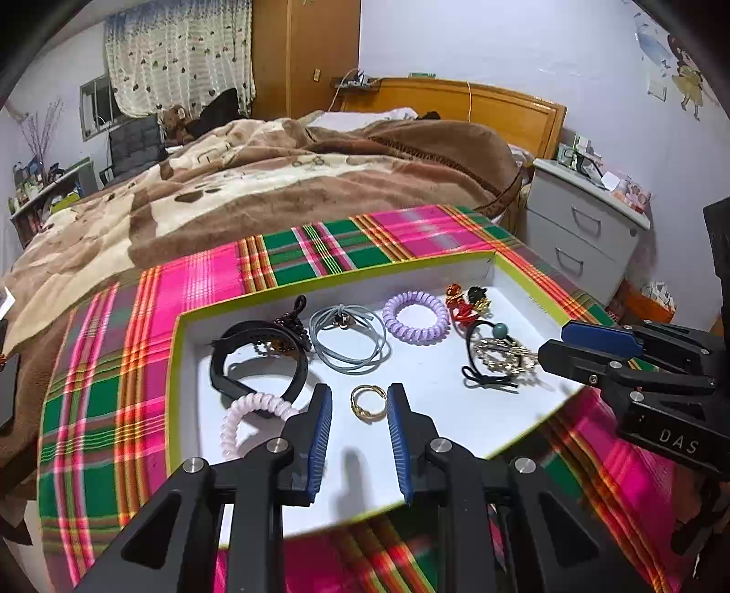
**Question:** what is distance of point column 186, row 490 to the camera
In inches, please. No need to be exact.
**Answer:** 2

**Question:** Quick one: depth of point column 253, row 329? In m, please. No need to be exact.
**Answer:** 0.16

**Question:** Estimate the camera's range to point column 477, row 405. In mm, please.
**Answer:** 165

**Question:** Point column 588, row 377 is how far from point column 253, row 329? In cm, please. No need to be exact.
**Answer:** 19

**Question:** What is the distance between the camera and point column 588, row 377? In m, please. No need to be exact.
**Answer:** 0.10

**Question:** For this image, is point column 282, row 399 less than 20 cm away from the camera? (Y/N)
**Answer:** Y

